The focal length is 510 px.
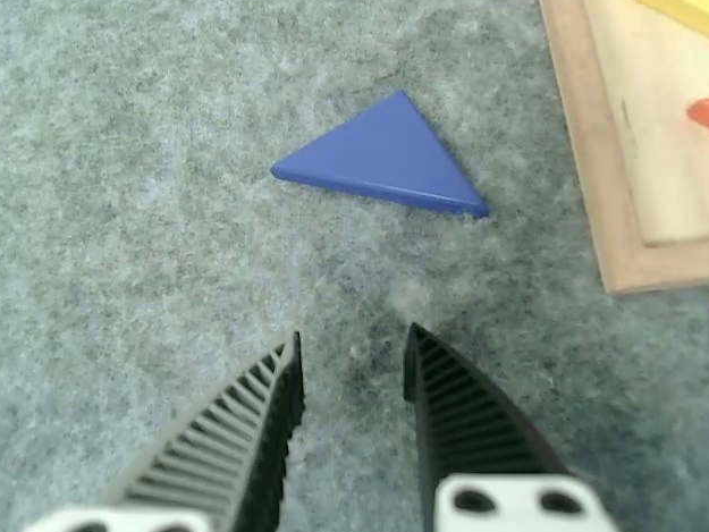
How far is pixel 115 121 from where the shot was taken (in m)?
0.19

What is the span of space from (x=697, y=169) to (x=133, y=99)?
18.6cm

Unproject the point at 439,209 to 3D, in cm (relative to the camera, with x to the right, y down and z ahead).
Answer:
(2.6, -1.7, 15.9)

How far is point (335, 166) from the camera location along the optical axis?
0.16 meters

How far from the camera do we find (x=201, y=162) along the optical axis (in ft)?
0.58

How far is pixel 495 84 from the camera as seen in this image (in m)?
0.17

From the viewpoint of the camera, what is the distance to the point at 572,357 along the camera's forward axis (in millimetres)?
146

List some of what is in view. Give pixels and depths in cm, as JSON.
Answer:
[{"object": "blue triangle", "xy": [387, 160], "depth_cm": 16.1}]

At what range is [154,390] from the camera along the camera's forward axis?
161mm

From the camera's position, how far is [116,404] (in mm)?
162

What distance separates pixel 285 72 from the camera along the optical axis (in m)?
0.18

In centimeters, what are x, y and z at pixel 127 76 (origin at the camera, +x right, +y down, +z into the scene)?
(-8.5, -7.1, 19.0)

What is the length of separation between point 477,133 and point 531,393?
8.2 centimetres

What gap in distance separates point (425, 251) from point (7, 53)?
0.18 metres

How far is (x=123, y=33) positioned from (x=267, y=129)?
0.07m
